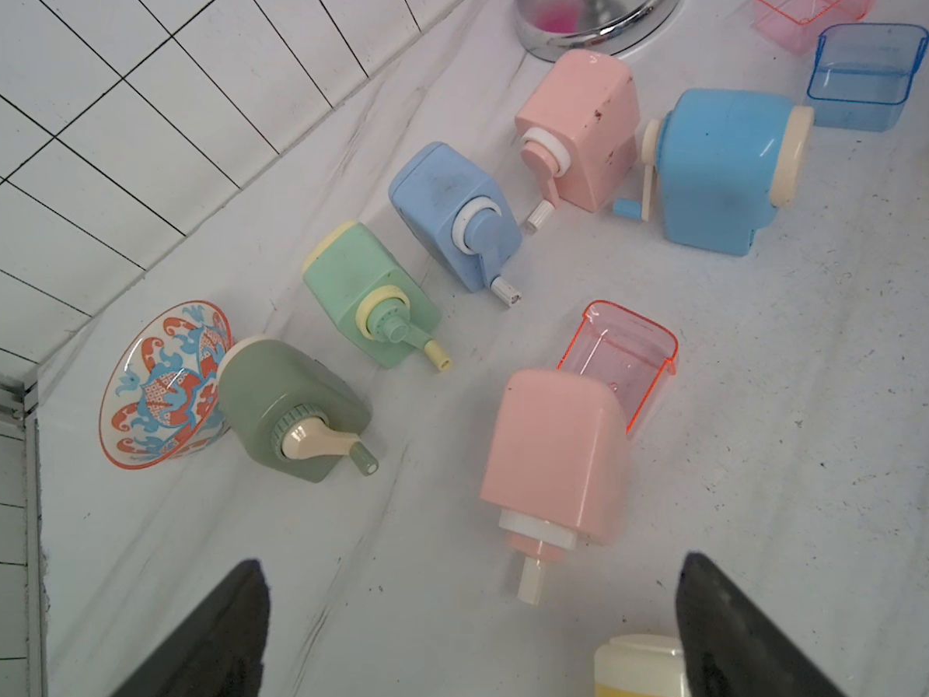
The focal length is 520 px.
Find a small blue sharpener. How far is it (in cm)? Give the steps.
Pixel: (444, 207)
Edges: (435, 259), (501, 192)
Apparent size = √((501 − 435)² + (259 − 192)²) = 94 px
True size ≈ 5.7 cm
Depth = focal length × true size / apparent size = 520 × 5.7 / 94 = 31.5 cm
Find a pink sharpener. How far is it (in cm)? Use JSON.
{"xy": [559, 452], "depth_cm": 22.6}
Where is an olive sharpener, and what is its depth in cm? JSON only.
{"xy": [289, 412], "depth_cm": 29.8}
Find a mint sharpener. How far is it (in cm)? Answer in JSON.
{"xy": [371, 289], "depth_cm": 31.2}
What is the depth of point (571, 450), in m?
0.23
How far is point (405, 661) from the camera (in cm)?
28.3
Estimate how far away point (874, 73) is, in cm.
33.6
